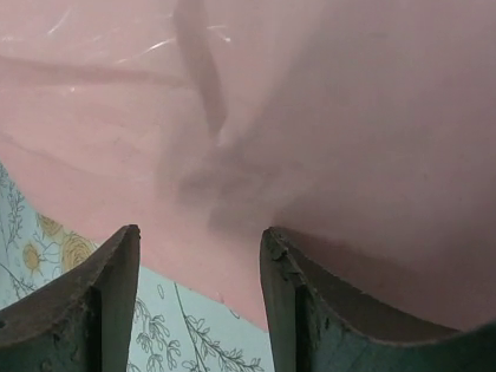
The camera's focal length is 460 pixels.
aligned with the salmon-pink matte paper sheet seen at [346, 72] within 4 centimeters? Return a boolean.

False

